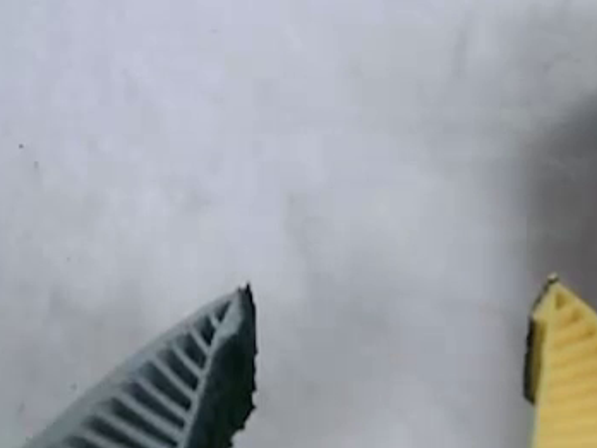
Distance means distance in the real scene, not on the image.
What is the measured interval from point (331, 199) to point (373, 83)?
0.119 ft

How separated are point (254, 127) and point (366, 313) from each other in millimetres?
60

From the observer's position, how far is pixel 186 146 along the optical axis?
0.209m

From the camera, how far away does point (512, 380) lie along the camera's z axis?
173mm

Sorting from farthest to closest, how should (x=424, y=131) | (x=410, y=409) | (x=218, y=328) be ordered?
1. (x=424, y=131)
2. (x=410, y=409)
3. (x=218, y=328)

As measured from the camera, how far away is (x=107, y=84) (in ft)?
0.726

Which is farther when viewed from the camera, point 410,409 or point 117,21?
point 117,21

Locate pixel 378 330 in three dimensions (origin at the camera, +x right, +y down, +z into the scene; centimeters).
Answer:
(1.9, 2.5, 18.2)

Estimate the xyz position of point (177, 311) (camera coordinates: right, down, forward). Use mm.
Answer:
(-29, 21, 191)

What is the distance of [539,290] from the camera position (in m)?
0.180

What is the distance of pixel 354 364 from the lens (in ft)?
0.590

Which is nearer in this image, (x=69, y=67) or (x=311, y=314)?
(x=311, y=314)

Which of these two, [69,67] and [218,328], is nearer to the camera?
[218,328]

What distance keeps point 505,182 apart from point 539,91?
2.8 cm

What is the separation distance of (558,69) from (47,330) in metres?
0.147

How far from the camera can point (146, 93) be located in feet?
0.716

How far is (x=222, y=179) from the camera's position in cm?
20.4

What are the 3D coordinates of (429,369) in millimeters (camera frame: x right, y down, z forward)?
(30, 33, 177)

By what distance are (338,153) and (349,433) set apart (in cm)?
7.0

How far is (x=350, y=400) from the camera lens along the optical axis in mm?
177

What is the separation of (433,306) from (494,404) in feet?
0.082

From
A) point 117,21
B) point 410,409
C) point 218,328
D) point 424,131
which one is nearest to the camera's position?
point 218,328

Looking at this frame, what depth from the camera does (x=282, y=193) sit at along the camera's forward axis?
199mm
